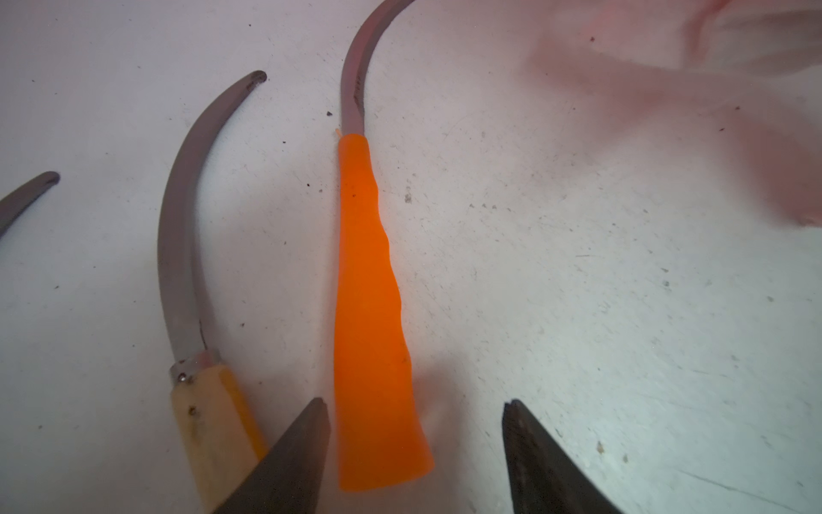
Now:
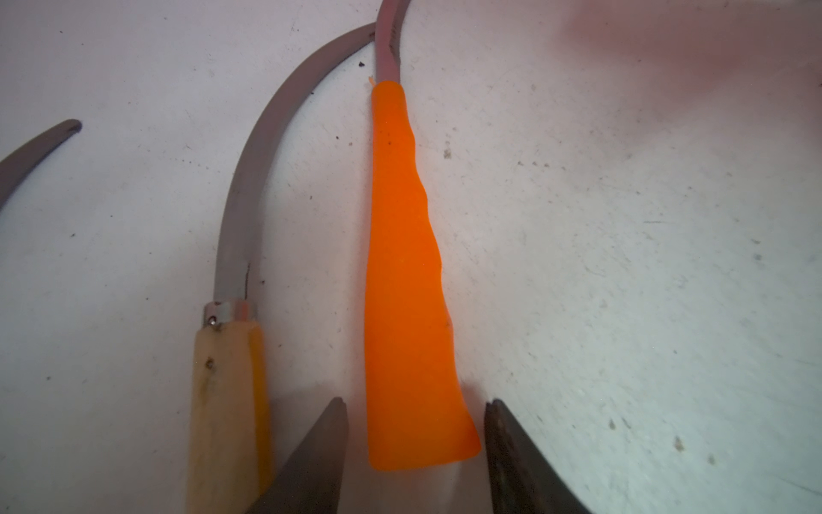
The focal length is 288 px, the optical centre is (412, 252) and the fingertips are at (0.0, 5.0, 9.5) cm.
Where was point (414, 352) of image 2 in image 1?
[375, 388]
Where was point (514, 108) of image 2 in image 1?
[466, 154]
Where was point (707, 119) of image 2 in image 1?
[629, 162]
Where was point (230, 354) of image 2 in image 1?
[208, 396]
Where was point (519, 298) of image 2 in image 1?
[470, 328]
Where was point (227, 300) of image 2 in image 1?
[189, 356]
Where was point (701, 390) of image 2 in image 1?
[619, 400]
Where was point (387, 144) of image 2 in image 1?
[351, 197]
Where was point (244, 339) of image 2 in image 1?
[216, 380]
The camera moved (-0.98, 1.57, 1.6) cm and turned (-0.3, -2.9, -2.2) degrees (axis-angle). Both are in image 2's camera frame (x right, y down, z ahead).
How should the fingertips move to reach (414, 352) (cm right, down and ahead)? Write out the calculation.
Same point in image 1: (375, 388)
Lens distortion: small, but non-square pixels can throw off triangulation
Depth ≈ 8.7 cm
Right of the camera ≈ 0.1 cm
Down from the camera ≈ 2.8 cm
From the fingertips = (right, down, depth) − fingertips = (0.1, 2.8, 8.7) − (0.0, 5.0, 9.5) = (0.1, -2.2, -0.8) cm
Would closing now pinch that exact spot? no
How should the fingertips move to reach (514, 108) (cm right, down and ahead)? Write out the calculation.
Same point in image 1: (466, 154)
Lens distortion: small
With the camera's turn undone = (466, 154) rotated by (0.3, 2.9, 2.2) degrees = (485, 154)
Shift in y = 154 − 108 = 46 px
Pixels from centre = 154 − 252 = -98 px
Depth = (focal length × move down − pixels from centre × move ahead) / shift = (288 × 1.57 − (-98) × 1.6) / 46 = (452.16 − (-156.8)) / 46 = 608.96 / 46 = 13.2 cm
Right of the camera ≈ 4.7 cm
Down from the camera ≈ -6.2 cm
From the fingertips = (right, down, depth) − fingertips = (4.7, -6.2, 13.2) − (0.0, 5.0, 9.5) = (4.7, -11.2, 3.7) cm
Would closing now pinch that exact spot? no
